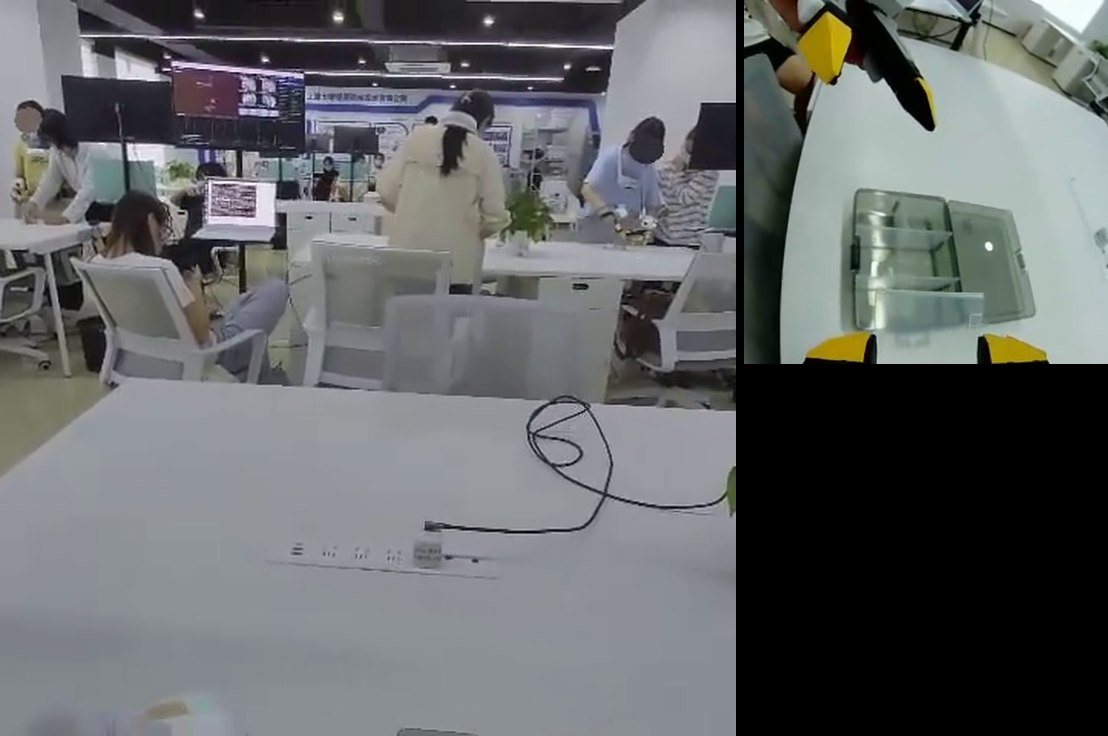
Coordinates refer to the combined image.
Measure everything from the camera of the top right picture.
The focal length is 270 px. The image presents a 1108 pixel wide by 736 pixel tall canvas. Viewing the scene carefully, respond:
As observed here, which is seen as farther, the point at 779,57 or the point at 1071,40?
the point at 1071,40

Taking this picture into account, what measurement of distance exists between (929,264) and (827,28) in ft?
0.954

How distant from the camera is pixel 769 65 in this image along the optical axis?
28.1cm

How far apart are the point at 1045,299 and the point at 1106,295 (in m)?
0.193

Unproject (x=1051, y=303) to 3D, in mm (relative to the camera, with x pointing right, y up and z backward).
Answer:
(202, -188, -356)

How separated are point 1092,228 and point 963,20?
28.92 inches

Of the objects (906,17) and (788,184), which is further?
(906,17)

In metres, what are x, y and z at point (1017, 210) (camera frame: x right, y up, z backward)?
(0.162, -0.048, -0.449)

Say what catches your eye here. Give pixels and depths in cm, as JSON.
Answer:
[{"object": "plastic box", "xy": [992, 266], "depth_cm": 33.3}]

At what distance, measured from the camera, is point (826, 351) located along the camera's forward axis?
77 millimetres

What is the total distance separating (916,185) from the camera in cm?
40.2

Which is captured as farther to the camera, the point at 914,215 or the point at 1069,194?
the point at 1069,194

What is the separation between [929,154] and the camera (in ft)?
1.489

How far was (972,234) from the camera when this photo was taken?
0.350 meters

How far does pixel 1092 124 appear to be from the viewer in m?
0.952

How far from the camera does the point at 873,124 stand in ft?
1.486

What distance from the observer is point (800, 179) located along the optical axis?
0.338 meters

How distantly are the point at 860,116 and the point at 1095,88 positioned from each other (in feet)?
12.049
